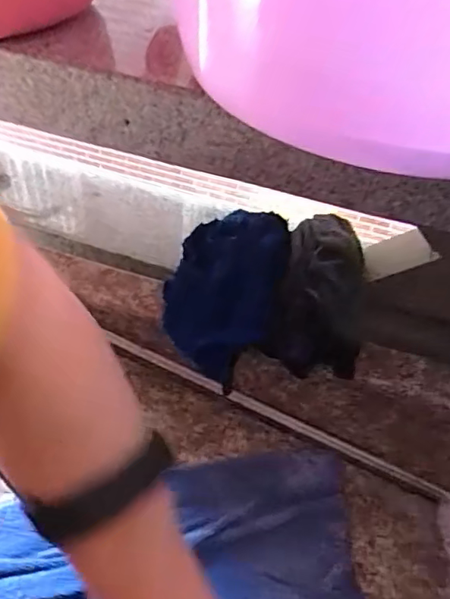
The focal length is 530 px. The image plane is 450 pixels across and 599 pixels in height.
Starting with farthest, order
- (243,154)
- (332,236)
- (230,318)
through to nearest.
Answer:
1. (332,236)
2. (230,318)
3. (243,154)

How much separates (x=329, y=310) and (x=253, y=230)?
120 mm

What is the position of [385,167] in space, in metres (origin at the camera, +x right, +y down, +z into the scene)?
(0.081, -0.067, 0.265)

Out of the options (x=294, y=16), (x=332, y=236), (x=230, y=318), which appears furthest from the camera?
(x=332, y=236)

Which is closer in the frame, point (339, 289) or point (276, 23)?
point (276, 23)

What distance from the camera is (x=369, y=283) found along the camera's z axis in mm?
463

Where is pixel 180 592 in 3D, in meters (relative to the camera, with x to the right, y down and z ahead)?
(-0.022, 0.148, 0.267)

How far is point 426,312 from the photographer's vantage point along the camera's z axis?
1.531 ft

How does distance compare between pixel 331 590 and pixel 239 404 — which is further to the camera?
pixel 239 404

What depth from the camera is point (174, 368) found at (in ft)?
1.547

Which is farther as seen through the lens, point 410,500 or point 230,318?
point 410,500

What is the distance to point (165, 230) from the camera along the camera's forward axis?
1.806ft

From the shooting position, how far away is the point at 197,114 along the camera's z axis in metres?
0.344

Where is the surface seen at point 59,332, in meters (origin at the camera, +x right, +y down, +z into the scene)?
(-0.069, 0.014, 0.220)

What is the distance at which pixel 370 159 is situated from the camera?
0.869ft

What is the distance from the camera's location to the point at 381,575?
1.328 feet

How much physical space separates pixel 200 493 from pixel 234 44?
309 mm

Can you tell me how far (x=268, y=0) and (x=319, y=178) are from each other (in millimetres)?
137

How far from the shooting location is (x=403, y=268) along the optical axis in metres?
0.453

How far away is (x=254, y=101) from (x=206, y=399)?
0.257 m

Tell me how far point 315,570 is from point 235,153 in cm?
30.3

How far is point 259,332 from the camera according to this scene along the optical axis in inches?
15.06

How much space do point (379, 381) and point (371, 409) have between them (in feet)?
0.168
